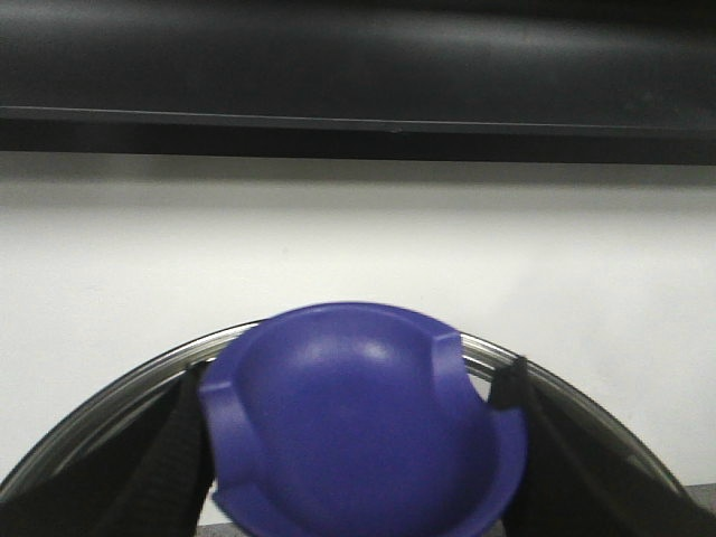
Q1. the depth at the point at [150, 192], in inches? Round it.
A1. 14 inches

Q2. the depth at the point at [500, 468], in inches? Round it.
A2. 4 inches

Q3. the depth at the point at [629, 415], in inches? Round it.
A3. 19 inches

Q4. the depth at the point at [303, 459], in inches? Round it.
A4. 4 inches

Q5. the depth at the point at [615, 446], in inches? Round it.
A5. 6 inches

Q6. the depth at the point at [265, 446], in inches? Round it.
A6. 4 inches

